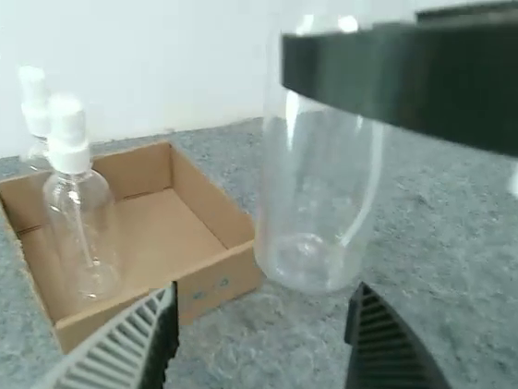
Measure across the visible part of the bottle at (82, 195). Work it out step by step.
Real span: about 4.1 cm
Edge pixels: (46, 203), (110, 189)
Span in pixels = sqrt((110 - 46)^2 + (203 - 189)^2) = 66 px
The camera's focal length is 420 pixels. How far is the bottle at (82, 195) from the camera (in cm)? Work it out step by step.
Depth = focal length * real span / span in pixels = 420 * 4.1 / 66 = 26.1 cm
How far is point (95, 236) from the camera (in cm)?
28.0
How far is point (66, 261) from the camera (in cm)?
29.3
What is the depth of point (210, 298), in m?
0.30
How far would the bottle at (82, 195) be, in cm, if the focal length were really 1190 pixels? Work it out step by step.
Depth = focal length * real span / span in pixels = 1190 * 4.1 / 66 = 73.9 cm
